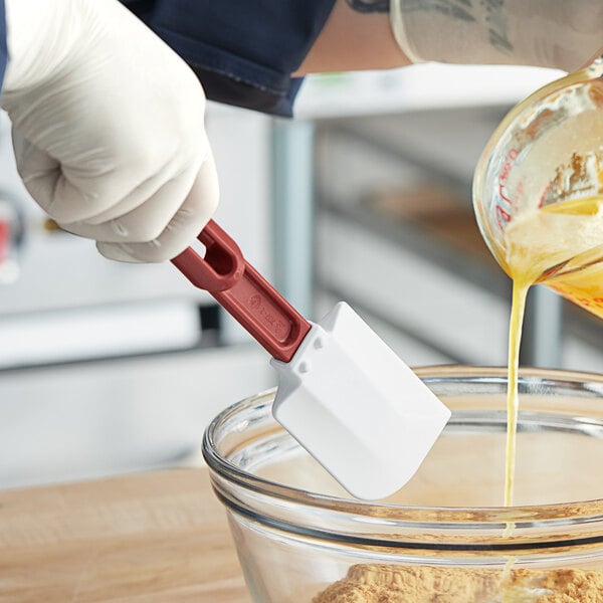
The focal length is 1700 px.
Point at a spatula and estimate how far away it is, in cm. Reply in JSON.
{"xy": [327, 377], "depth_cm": 91.1}
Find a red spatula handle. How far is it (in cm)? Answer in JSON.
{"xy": [243, 292], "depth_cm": 91.7}
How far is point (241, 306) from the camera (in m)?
0.92
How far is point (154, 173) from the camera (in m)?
0.88
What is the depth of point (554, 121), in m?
0.96
